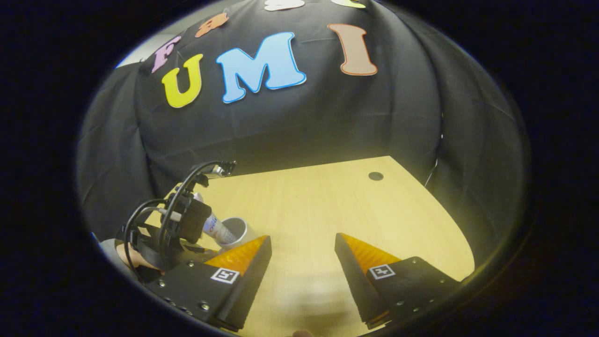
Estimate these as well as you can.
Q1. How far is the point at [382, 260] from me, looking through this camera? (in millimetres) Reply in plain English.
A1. The range from the camera to the point at [382, 260] is 80 millimeters.

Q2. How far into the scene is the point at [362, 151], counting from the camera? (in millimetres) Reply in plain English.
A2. The camera is separated from the point at [362, 151] by 546 millimeters.

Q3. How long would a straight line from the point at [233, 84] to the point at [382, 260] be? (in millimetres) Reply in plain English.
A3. Going straight from the point at [233, 84] to the point at [382, 260] covers 669 millimeters.

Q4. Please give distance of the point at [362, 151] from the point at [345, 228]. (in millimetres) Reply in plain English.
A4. A straight line from the point at [362, 151] to the point at [345, 228] would be 366 millimeters long.

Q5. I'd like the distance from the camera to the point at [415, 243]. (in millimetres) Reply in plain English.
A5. From the viewpoint of this photo, the point at [415, 243] is 209 millimeters away.

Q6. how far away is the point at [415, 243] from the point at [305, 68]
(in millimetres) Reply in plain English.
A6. Going straight from the point at [305, 68] to the point at [415, 243] covers 617 millimeters.

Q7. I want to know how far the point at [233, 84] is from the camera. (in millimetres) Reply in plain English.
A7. The point at [233, 84] has a depth from the camera of 447 millimeters.

